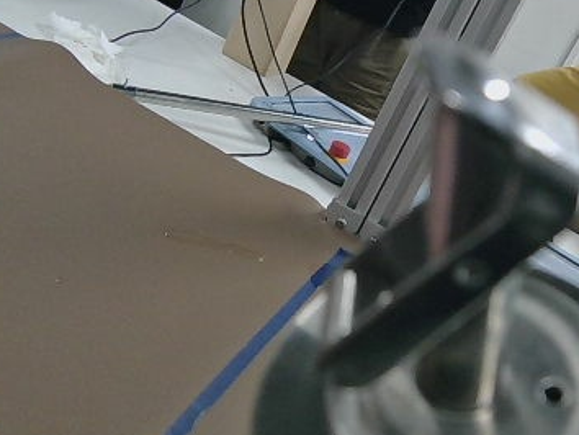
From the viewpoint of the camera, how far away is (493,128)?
13.5 centimetres

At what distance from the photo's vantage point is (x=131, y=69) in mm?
1124

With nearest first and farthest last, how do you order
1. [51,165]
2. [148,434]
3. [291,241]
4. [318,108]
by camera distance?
[148,434] < [51,165] < [291,241] < [318,108]

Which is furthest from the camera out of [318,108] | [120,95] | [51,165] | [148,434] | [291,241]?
[318,108]

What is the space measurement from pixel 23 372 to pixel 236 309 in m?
0.154

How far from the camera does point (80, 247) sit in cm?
51.5

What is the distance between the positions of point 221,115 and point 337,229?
44.8 cm

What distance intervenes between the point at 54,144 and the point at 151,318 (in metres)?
0.210

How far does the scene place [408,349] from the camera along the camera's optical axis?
160 millimetres

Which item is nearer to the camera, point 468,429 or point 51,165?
point 468,429

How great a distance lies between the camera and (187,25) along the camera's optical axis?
4.700ft

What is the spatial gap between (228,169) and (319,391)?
53.7cm

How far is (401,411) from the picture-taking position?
0.168 meters

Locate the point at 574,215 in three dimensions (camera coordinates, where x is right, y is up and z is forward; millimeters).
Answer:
(52, 0, 134)

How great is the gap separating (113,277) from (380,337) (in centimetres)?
36.4

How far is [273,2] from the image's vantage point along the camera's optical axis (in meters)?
1.324

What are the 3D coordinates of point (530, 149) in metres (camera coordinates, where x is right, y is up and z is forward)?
(0.043, 0.012, 0.133)

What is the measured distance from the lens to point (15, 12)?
1.127 metres

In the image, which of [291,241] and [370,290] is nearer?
[370,290]

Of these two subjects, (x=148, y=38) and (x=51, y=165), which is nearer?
(x=51, y=165)

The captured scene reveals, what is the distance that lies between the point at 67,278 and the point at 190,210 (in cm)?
15.0

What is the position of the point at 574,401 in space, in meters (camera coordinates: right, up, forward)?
(0.064, -0.041, 0.167)

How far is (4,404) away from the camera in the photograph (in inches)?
15.09
